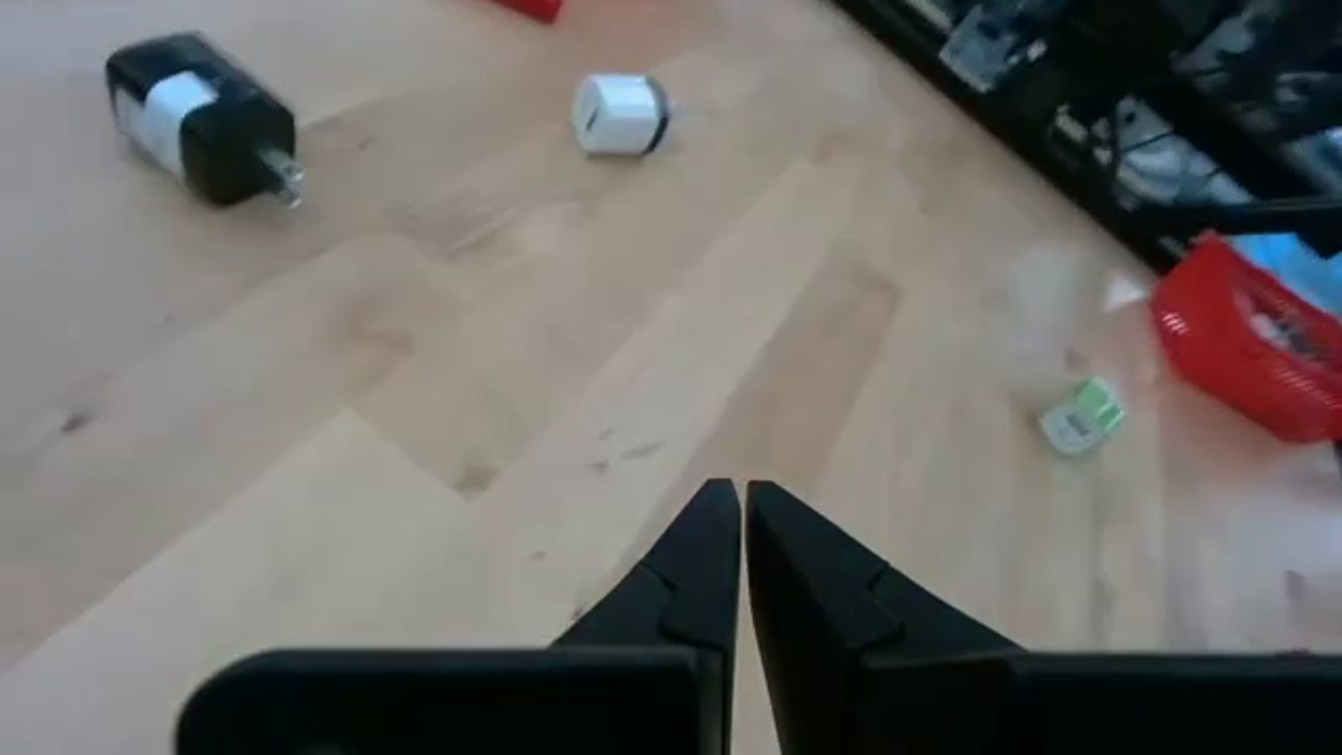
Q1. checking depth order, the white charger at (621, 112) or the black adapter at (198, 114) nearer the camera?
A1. The black adapter.

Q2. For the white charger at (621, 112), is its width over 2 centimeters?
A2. Yes.

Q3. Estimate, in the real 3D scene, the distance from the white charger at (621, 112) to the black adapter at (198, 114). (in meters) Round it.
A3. 0.16 meters.

